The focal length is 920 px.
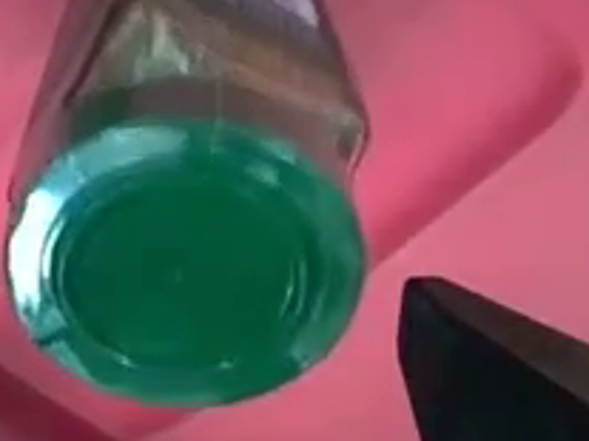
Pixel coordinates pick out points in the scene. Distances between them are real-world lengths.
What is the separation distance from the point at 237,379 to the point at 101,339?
0.059ft

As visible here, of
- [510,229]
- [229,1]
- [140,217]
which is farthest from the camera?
[510,229]

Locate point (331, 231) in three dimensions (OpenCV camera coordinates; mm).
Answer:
(4, 1, 112)

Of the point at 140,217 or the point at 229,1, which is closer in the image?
the point at 140,217

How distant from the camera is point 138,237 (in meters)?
0.108

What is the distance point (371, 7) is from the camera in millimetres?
211

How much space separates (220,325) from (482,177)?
138mm

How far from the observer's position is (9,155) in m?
0.221

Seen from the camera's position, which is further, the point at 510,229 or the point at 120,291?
the point at 510,229

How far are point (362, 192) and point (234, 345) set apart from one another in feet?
0.415

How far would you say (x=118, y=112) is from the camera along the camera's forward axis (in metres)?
0.108

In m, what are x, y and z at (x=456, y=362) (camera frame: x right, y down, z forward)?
(0.015, 0.014, 0.098)

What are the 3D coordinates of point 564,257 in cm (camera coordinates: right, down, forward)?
(6.7, 0.9, 25.6)

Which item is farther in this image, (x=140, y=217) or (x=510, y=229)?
(x=510, y=229)

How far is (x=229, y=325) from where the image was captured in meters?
0.115

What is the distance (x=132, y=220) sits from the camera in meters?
0.107

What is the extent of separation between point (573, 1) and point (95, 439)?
174mm

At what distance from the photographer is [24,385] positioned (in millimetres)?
261

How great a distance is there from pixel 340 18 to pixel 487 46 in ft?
0.113

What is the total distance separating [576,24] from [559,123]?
2.5cm

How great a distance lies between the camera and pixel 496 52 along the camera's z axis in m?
0.221

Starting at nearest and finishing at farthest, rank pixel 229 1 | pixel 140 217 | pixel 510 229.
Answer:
1. pixel 140 217
2. pixel 229 1
3. pixel 510 229

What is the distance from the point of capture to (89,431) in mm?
271
